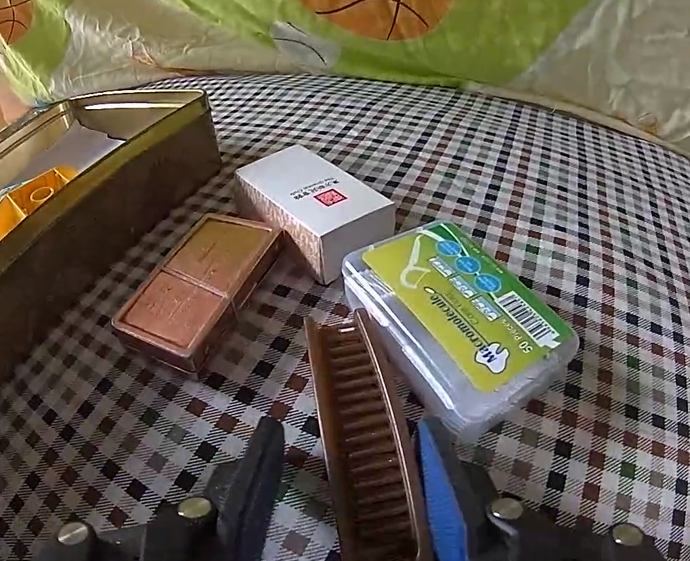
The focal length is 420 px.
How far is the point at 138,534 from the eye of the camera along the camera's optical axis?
64mm

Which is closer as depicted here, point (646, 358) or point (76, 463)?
point (76, 463)

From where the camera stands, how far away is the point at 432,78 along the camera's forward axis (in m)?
0.336

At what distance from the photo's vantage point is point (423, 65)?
1.065ft

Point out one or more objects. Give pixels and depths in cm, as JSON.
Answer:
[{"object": "desk", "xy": [680, 330], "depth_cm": 14.8}, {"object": "brown comb", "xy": [364, 452], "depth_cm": 10.8}]

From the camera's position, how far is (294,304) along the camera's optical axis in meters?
0.167

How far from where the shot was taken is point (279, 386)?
0.459 feet

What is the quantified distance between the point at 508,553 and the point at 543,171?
0.240m

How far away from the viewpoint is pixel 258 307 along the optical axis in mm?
166

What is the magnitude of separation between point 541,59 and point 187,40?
1.153 ft

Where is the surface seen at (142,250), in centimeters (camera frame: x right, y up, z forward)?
(-10.5, 1.8, 20.0)

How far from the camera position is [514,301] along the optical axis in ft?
0.427

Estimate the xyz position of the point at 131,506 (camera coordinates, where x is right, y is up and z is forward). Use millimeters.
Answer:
(-70, -71, 107)

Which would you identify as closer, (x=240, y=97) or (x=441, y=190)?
(x=441, y=190)

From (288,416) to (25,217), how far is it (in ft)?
0.462

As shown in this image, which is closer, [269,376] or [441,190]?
[269,376]

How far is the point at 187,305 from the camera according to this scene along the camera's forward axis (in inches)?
5.78

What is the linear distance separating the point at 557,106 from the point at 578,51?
0.058 metres
